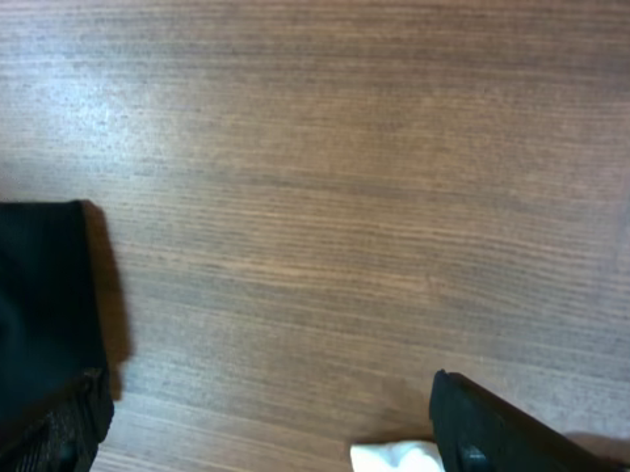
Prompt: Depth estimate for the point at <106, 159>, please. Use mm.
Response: Approximately 221mm.

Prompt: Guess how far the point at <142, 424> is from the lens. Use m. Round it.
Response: I'd estimate 0.25m.

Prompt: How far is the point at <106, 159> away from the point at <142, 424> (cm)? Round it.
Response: Around 16cm, point to point.

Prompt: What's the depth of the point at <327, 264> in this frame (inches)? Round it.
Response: 9in.

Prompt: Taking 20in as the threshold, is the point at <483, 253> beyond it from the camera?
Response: Nope

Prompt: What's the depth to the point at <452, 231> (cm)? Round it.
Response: 21cm or so.

